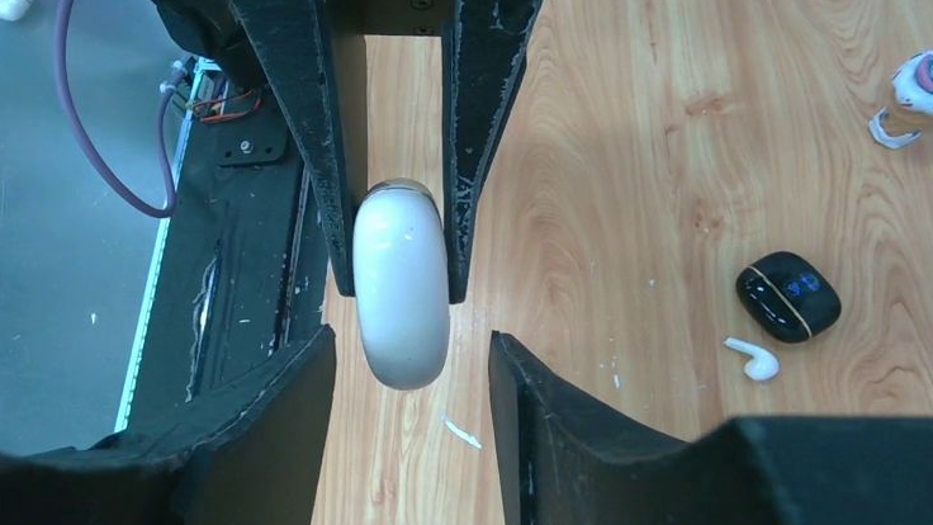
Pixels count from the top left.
With 10 centimetres more along my pointing direction, would I still be short of the earbud at x=763, y=367?

no

How far is it, along the gripper's heading, from the fingertips to the small figurine at x=932, y=95, in centimeters?

The remaining forward travel before the fingers are even with the small figurine at x=932, y=95 is 19.2 centimetres.

Where does the small figurine at x=932, y=95 sit laterally compared with the fingertips, in centimeters?

Centering the tool tip on the small figurine at x=932, y=95 calls for a sideways translation of 28.8 centimetres to the right.

In this wrist-cam shot, is the earbud at x=763, y=367 on the left or the right side of the fingers?

To center on the earbud at x=763, y=367, the arm must translate right.

